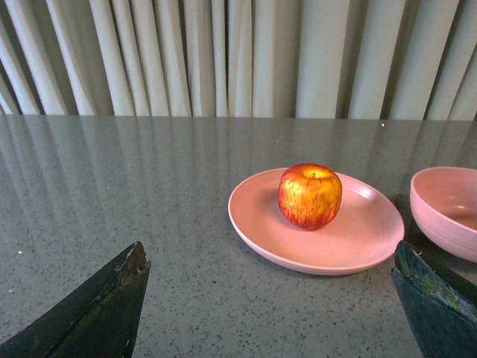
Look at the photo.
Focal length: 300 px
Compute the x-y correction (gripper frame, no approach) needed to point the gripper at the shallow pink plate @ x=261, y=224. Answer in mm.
It's 18mm right and 145mm down in the gripper's frame.
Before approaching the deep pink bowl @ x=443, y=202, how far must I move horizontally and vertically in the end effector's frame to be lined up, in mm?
The in-plane displacement from the gripper axis to the deep pink bowl @ x=443, y=202 amounts to 243mm right and 131mm down.
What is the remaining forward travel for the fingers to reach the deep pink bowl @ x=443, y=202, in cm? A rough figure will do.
I'd say 22cm.
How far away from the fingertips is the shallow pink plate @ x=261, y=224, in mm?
247mm away.
